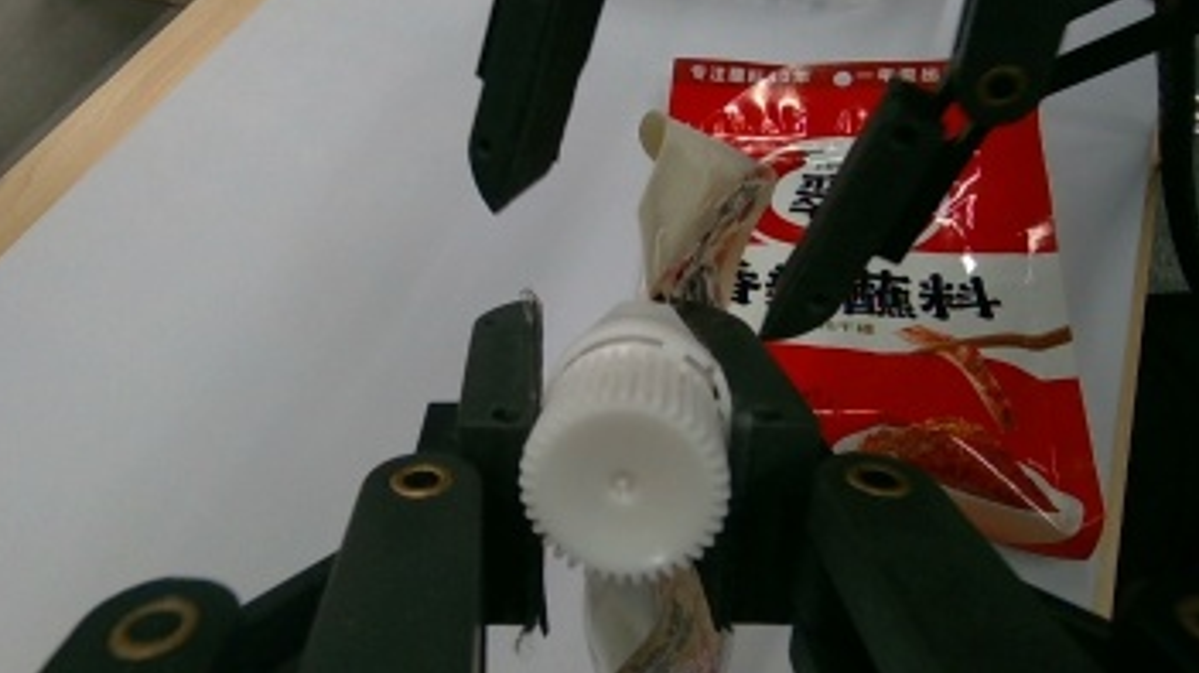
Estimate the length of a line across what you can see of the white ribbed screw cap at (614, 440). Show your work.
Physical span ≈ 1.9 cm
Opposite edges: (531, 440), (722, 440)
Apparent span = 722 − 531 = 191 px
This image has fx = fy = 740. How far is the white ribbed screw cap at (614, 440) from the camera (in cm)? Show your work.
Depth = focal length × physical span ÷ apparent span = 740 × 1.9 ÷ 191 = 7.4 cm
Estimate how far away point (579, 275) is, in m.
0.324
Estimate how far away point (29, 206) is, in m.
0.440
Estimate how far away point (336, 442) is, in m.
0.298
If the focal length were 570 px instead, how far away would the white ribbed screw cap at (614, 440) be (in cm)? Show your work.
Depth = focal length × physical span ÷ apparent span = 570 × 1.9 ÷ 191 = 5.7 cm
